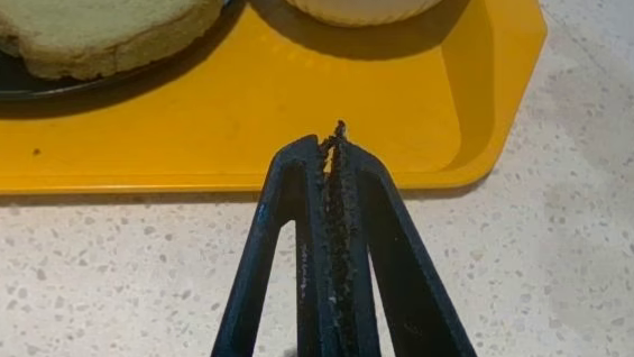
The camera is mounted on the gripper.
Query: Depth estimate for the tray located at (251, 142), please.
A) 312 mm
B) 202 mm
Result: A)
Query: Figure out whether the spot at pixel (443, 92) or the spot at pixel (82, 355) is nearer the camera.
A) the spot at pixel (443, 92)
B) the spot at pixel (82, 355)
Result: B)
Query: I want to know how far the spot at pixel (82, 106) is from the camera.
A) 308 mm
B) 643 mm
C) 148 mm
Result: A)
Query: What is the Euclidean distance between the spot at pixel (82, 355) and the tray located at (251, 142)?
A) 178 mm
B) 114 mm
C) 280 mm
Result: B)
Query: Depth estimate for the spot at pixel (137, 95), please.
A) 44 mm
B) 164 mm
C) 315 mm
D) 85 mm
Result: C)
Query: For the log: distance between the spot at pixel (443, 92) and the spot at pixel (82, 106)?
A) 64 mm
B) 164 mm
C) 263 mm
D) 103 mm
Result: B)
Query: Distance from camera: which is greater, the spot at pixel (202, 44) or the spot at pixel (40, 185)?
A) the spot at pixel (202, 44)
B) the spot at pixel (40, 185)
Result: A)
